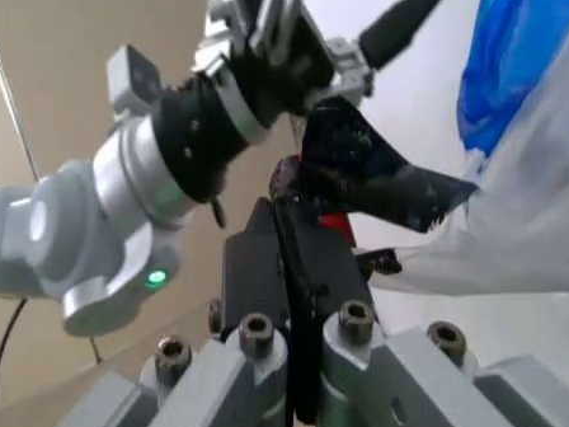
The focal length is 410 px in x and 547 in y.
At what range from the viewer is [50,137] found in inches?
78.90

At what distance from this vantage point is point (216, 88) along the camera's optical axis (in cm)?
26.4

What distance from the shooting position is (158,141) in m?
0.274

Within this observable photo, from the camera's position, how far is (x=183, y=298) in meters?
2.245

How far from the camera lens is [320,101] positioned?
0.271 metres

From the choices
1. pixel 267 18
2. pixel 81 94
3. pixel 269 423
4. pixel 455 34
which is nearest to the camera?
pixel 269 423

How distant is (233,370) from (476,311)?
710mm

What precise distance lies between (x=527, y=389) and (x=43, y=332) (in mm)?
2549

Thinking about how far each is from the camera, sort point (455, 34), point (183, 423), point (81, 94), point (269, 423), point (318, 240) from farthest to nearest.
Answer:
point (81, 94), point (455, 34), point (318, 240), point (269, 423), point (183, 423)

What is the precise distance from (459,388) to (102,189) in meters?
0.267

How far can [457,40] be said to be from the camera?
57.1 centimetres

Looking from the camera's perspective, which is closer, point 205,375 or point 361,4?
point 205,375

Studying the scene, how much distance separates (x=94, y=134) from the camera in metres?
2.050

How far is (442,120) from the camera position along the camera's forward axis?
25.16 inches

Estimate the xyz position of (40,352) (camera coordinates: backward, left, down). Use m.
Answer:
(-2.167, 1.382, 0.591)

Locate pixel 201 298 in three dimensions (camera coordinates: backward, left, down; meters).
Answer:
(-2.255, 0.467, 0.353)

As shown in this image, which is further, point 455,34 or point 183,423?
point 455,34

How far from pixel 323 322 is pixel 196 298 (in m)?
2.239

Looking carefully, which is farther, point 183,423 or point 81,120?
point 81,120

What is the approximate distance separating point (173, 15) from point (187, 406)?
224.8 cm

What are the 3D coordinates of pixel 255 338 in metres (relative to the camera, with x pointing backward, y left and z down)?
(-0.090, 0.006, 0.020)

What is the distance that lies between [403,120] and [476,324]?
0.279 m

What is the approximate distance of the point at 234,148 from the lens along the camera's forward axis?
0.281m
